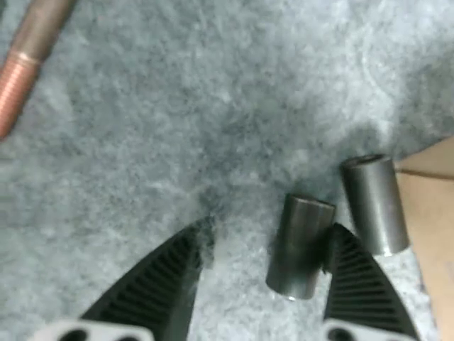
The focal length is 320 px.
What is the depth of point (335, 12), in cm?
11.1
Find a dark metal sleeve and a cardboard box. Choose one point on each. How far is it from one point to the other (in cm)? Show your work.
Dark metal sleeve: pixel (301, 245), depth ≈ 11.5 cm
Cardboard box: pixel (428, 212), depth ≈ 11.7 cm
Difference across the image ≈ 4.8 cm
Depth difference = 11.7 − 11.5 = 0.2 cm
Distance = √(difference across the image² + depth difference²) = √(4.8² + 0.2²) = 4.8 cm
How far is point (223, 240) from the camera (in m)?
0.122
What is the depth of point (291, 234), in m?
0.116
